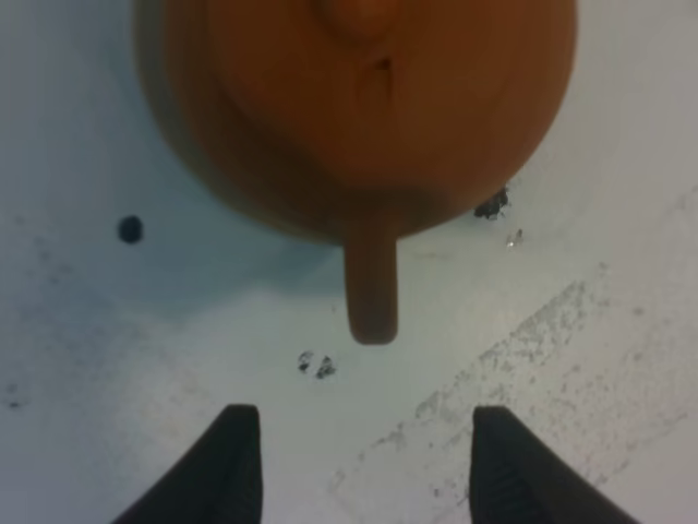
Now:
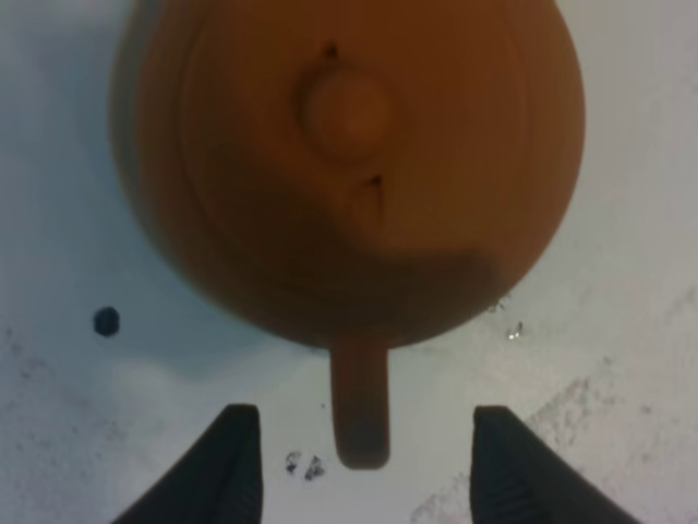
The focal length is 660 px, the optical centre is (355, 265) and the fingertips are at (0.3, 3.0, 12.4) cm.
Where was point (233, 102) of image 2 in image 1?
out of view
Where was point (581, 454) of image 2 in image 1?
[577, 354]
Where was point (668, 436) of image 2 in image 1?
[659, 336]
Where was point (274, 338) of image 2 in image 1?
[287, 240]
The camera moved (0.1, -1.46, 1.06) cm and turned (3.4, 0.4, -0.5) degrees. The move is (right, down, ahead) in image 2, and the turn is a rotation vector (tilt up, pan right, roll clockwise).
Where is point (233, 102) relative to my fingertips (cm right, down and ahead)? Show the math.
Same point in image 1: out of view, so can't triangulate
Depth by eye: about 10.4 cm
Right of the camera = (x - centre x) * depth / focal length = (233 - 355) * 10.4 / 660 = -1.9 cm
Down from the camera = (y - centre y) * depth / focal length = (102 - 265) * 10.4 / 660 = -2.6 cm
Offset = (right, down, depth) - fingertips = (-1.9, -2.6, 10.4) - (0.3, 3.0, 12.4) = (-2.2, -5.6, -2.0) cm
If I closed now, would that point be between the fingertips? no
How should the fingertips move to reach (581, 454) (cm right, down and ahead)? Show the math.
Same point in image 1: (577, 354)
Lens distortion: small
Corrected for the turn = (577, 354) rotated by (-3.4, -0.4, 0.5) degrees = (573, 396)
Disparity in y = 396 - 454 = -58 px
Pixels from centre = 396 - 265 = 131 px
Depth = (focal length * move down - pixels from centre * move ahead) / disparity = (660 * (-1.46) - 131 * 1.06) / (-58) = (-963.6 - 138.86) / (-58) = -1102.46 / (-58) = 19.0 cm
Right of the camera = (x - centre x) * depth / focal length = (581 - 355) * 19.0 / 660 = 6.5 cm
Down from the camera = (y - centre y) * depth / focal length = (454 - 265) * 19.0 / 660 = 5.4 cm
Offset = (right, down, depth) - fingertips = (6.5, 5.4, 19.0) - (0.3, 3.0, 12.4) = (6.2, 2.4, 6.6) cm
If I closed now, would that point be between the fingertips? no
